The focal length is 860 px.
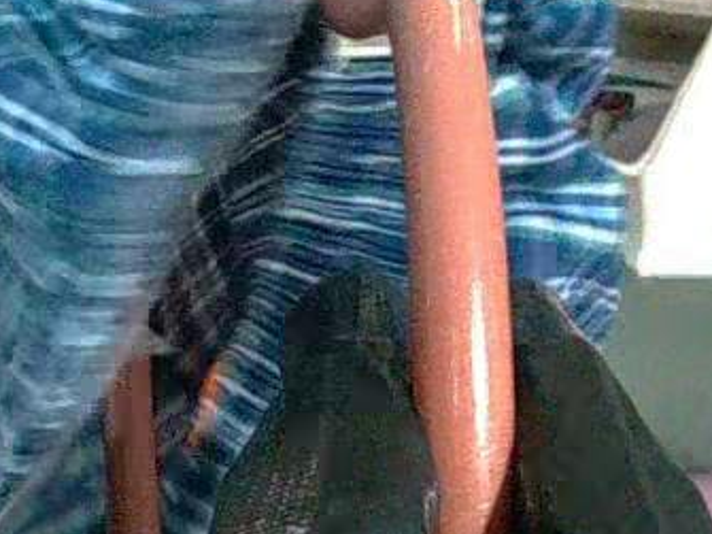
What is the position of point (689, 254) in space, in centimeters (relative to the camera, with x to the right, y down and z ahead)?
(34.3, -1.3, 88.6)

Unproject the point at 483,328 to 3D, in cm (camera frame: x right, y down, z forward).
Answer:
(1.0, 0.5, 7.0)

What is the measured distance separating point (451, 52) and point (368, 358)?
28 millimetres

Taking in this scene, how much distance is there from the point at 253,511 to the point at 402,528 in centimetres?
1.0

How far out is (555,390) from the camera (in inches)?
2.79

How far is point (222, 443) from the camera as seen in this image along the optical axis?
0.466 feet

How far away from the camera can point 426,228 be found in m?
0.07

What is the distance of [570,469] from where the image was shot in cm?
6.3

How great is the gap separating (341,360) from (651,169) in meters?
0.79

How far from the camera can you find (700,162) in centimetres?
83.4

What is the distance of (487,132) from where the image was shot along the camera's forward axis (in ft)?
0.25

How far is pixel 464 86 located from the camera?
0.250ft

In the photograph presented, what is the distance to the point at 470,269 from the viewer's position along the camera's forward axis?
7.1cm

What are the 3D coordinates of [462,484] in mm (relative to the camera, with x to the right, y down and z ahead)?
(8, 17, 67)

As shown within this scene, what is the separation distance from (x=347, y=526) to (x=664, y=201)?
833 mm

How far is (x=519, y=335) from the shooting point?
78 mm
